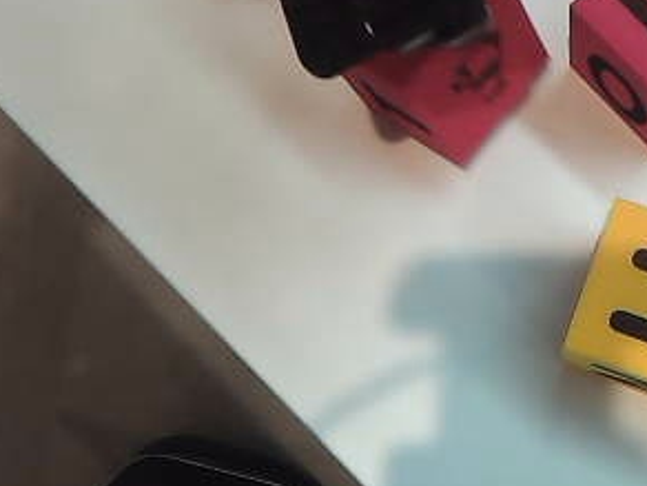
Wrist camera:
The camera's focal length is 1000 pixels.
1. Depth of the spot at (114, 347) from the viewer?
123.2 centimetres
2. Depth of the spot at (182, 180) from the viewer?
39.1 centimetres
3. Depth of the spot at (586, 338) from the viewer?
29.5 centimetres
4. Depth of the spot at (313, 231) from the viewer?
37.5 centimetres
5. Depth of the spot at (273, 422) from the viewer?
116.5 centimetres
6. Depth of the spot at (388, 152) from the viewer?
37.4 centimetres
